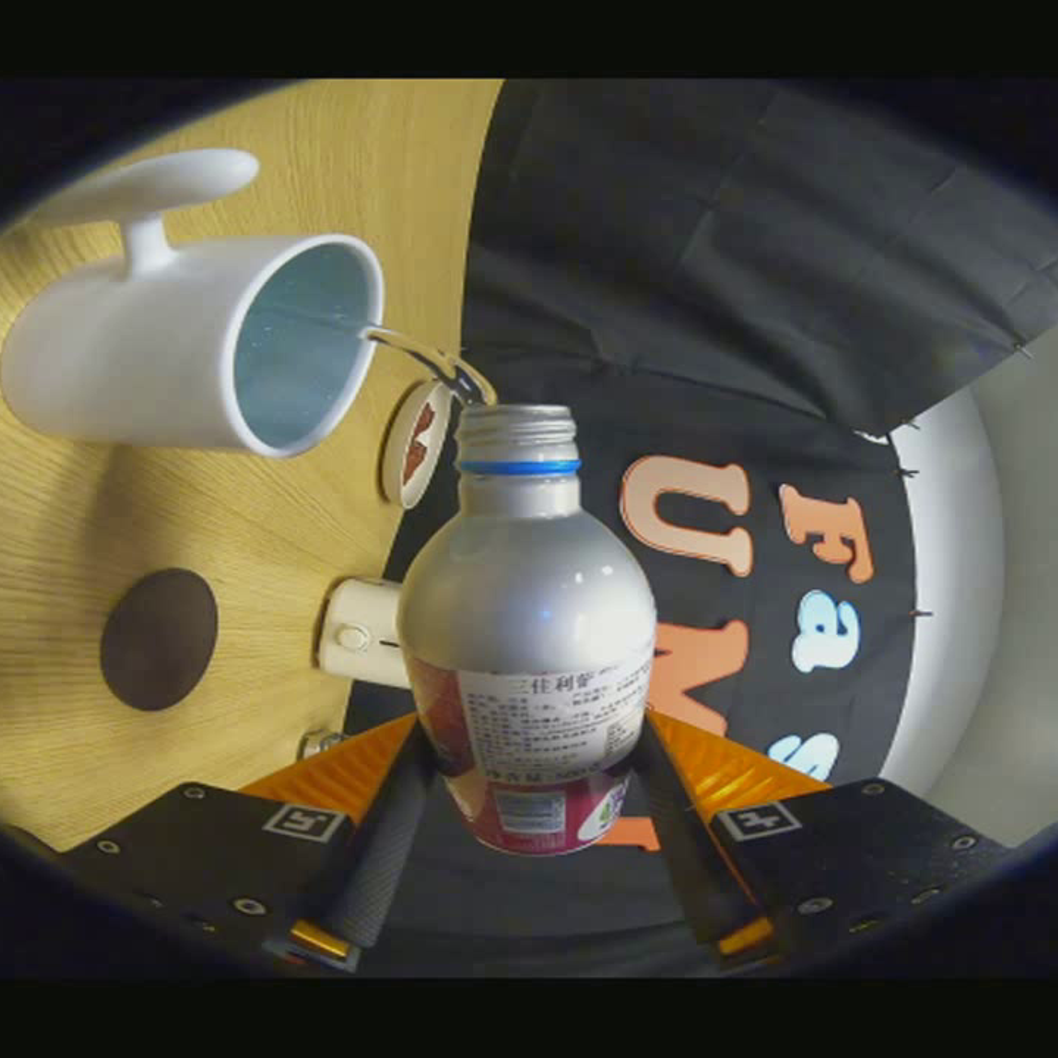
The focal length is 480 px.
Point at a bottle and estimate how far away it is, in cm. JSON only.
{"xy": [525, 607], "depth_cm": 9.6}
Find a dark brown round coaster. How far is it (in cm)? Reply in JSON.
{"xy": [159, 629], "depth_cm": 19.8}
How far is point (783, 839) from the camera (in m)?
0.062
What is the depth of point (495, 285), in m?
0.812
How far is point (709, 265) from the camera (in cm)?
68.2
